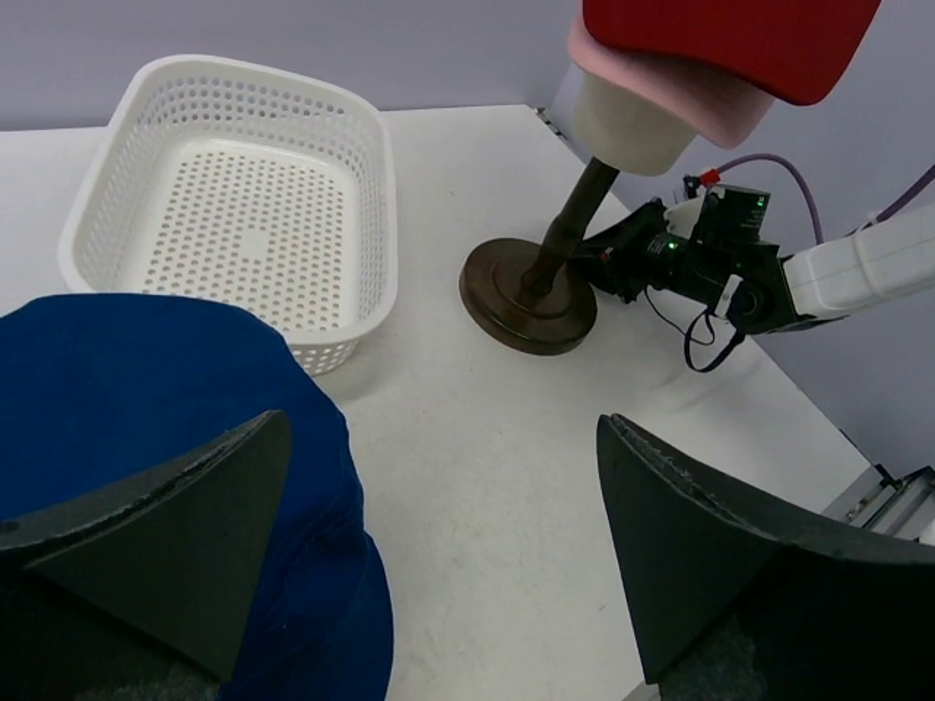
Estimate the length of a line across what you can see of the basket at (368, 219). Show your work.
Real size ≈ 25.0 cm
Edges: (99, 151), (396, 256)
Size in pixels = √((396 - 99)² + (256 - 151)²) = 315 px
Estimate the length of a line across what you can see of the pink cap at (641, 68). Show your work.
Real size ≈ 12.6 cm
Edges: (570, 33), (756, 126)
Size in pixels = √((756 - 570)² + (126 - 33)²) = 208 px
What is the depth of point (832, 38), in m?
0.304
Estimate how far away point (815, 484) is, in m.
0.608
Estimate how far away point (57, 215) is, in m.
0.507
